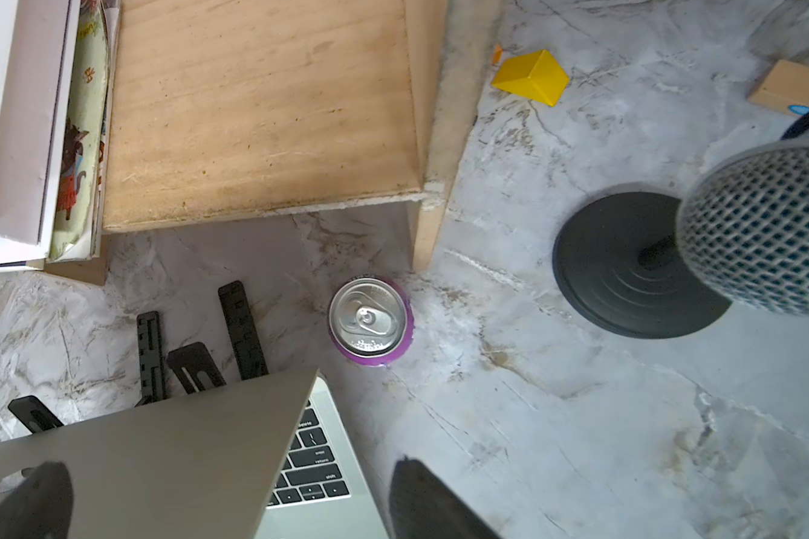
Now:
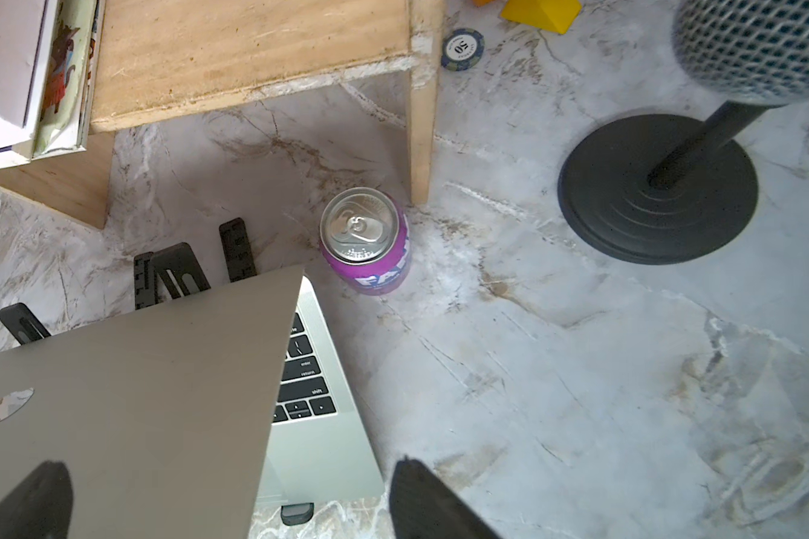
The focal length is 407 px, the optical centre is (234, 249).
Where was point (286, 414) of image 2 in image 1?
[299, 495]
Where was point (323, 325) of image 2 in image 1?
[336, 414]
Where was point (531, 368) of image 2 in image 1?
[532, 438]
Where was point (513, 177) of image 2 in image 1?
[509, 247]
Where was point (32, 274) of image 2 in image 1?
[32, 330]
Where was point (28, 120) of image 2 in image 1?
[42, 236]
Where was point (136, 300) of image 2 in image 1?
[140, 361]
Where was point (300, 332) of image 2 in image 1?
[314, 425]
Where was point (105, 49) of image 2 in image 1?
[114, 151]
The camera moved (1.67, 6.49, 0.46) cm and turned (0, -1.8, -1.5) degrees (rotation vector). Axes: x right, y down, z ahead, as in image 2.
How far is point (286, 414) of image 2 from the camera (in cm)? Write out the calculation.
In image 1: (299, 495)
Lens distortion: small, but non-square pixels can throw off triangulation
Estimated depth ≈ 31.9 cm
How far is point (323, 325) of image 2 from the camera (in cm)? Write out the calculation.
In image 1: (336, 414)
Lens distortion: small, but non-square pixels can throw off triangulation
Estimated depth ≈ 27.7 cm
